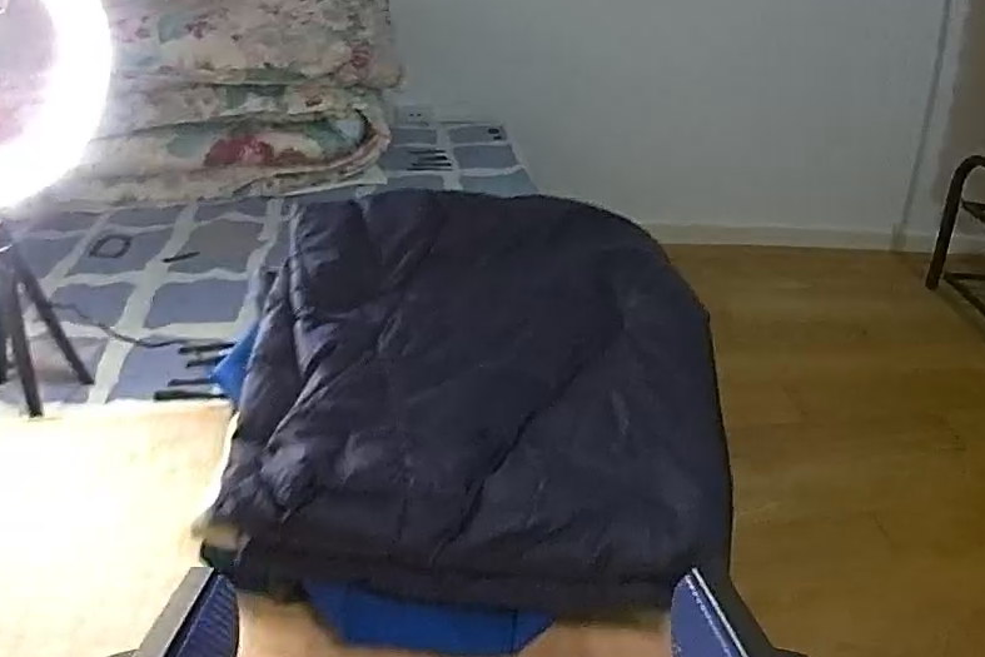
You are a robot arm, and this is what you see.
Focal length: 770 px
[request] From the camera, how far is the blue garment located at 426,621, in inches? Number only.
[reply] 15.7
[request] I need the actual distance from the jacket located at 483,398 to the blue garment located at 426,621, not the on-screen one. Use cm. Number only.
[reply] 12.4
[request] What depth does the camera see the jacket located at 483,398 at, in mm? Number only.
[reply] 413
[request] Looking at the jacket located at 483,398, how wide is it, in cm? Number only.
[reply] 27.1
